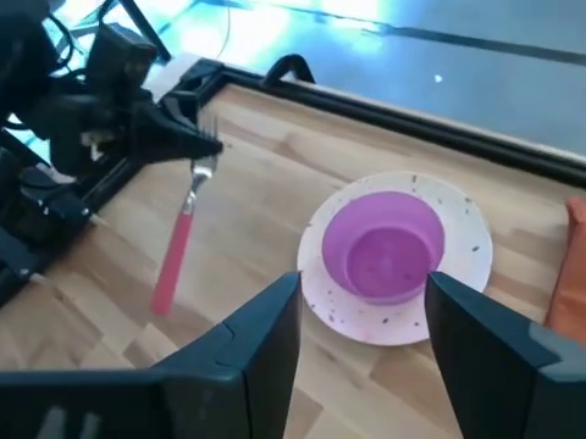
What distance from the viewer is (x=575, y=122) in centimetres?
151.4

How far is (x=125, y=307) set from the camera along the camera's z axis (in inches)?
20.71

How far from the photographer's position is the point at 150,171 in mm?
683

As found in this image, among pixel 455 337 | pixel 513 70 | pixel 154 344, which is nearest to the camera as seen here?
pixel 455 337

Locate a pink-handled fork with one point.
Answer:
(173, 257)

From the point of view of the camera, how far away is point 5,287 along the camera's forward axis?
60.6 centimetres

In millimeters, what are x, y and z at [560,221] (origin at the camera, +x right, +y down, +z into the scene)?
(276, 2, 383)

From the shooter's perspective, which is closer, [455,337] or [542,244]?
[455,337]

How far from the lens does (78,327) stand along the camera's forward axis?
536mm

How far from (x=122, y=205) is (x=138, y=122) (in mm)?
314

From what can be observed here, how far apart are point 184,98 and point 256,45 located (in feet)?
8.644

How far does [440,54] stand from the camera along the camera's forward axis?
6.803ft

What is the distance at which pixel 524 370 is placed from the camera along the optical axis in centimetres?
5.8

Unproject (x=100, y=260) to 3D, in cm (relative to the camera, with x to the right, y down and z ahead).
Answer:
(-27.6, 5.9, 59.6)

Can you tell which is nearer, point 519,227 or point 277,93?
point 519,227

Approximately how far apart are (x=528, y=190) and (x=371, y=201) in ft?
0.569

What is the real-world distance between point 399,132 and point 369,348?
29.8 centimetres

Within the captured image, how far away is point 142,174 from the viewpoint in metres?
0.686
